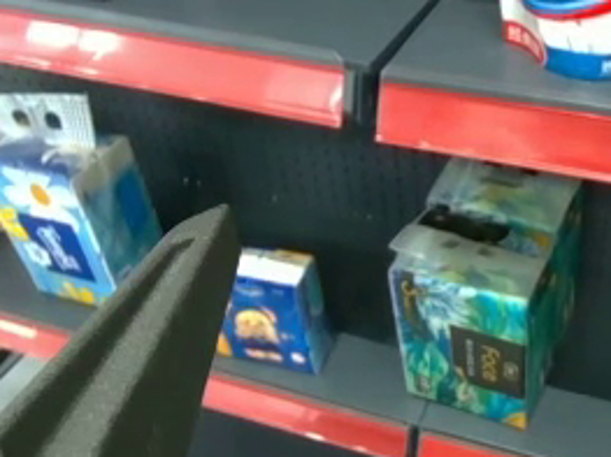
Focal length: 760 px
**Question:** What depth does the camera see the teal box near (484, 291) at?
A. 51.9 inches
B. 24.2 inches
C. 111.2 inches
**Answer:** B. 24.2 inches

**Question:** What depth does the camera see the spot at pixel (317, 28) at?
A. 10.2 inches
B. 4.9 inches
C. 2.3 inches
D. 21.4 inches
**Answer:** D. 21.4 inches

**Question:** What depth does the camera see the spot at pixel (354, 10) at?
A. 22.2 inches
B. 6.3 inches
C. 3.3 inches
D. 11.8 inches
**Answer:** A. 22.2 inches

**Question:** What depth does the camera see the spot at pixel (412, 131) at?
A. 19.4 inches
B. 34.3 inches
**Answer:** A. 19.4 inches

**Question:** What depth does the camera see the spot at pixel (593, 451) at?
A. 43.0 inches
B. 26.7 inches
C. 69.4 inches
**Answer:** B. 26.7 inches

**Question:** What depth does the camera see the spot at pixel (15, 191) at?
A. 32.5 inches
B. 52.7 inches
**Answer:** A. 32.5 inches

